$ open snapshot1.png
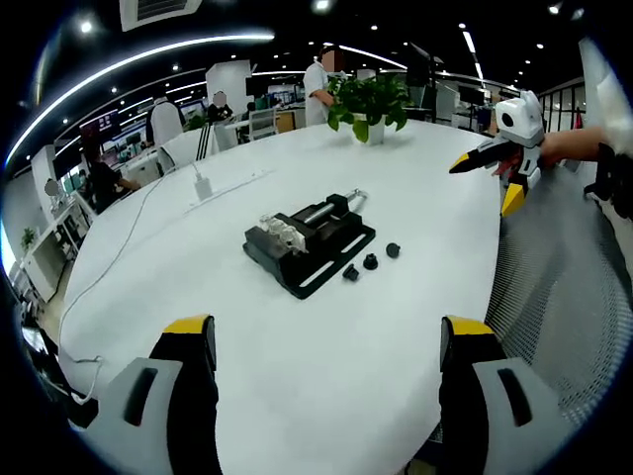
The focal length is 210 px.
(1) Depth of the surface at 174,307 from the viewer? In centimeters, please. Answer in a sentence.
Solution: I'd say 20.5 cm.
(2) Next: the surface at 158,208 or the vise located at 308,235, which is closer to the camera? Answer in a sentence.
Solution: It looks like the vise located at 308,235 is nearer.
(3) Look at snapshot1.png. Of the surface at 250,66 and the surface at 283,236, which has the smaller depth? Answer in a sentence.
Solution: The surface at 283,236 is the nearer one.
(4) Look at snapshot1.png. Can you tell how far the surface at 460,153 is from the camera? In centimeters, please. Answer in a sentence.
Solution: It's about 69.5 cm away.
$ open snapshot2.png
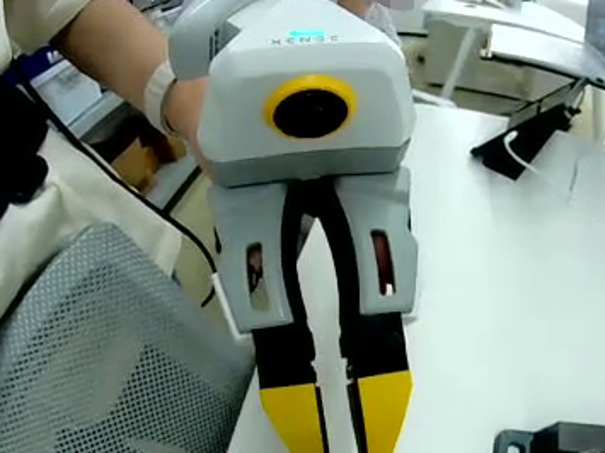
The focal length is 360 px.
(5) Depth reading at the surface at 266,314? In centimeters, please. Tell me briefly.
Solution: Around 12.7 cm.
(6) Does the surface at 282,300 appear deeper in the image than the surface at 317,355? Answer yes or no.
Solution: no
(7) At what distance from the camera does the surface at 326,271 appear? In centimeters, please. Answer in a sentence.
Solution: The camera is 31.9 cm from the surface at 326,271.
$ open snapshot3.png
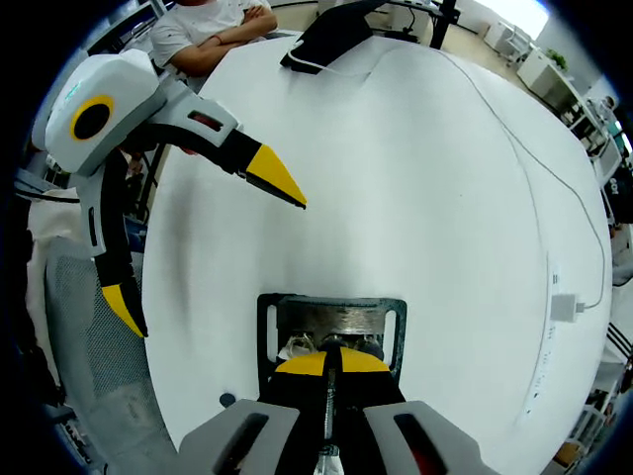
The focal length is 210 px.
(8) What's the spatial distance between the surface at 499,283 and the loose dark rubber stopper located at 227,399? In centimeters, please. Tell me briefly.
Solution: roughly 32.8 cm
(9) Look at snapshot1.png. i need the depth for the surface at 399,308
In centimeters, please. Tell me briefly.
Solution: Around 19.6 cm.
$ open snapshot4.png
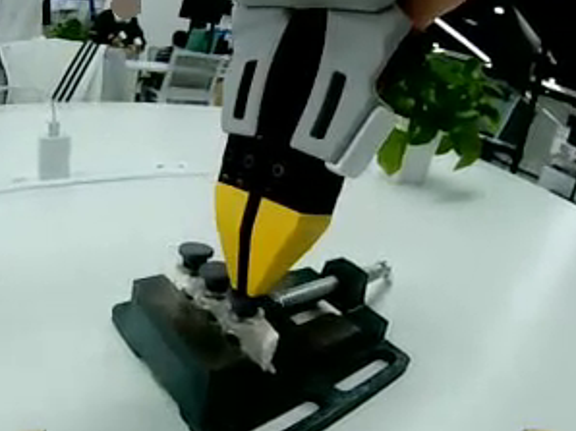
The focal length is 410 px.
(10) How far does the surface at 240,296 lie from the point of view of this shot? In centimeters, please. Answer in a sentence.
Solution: That's 17.8 cm.
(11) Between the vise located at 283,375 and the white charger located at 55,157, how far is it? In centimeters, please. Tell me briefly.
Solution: 36.9 cm or so.
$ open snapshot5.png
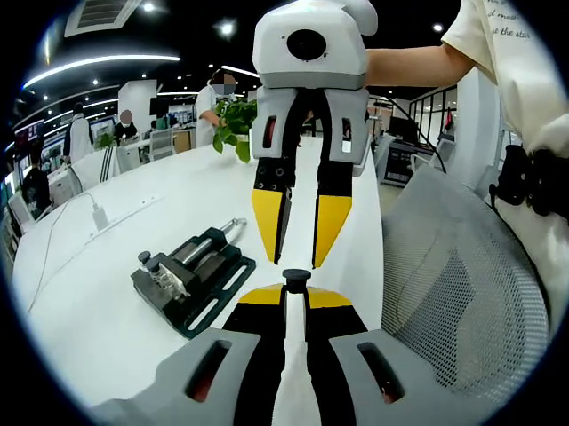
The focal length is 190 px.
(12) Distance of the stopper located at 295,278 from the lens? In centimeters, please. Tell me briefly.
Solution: Estimated at 11.2 cm.
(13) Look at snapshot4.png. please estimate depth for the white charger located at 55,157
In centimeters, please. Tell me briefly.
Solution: 40.8 cm, roughly.
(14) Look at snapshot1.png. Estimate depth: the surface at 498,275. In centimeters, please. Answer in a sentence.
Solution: The surface at 498,275 sits about 21.6 cm away.
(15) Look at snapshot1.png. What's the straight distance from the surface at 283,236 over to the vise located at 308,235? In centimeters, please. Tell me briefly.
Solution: Approximately 2.8 cm.
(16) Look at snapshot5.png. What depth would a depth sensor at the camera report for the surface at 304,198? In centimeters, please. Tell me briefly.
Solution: Approximately 48.1 cm.
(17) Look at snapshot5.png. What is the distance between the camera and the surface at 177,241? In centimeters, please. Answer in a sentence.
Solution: It's roughly 29.3 cm from the lens.
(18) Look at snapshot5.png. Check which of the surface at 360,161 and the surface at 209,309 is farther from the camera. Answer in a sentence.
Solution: The surface at 209,309 is farther.
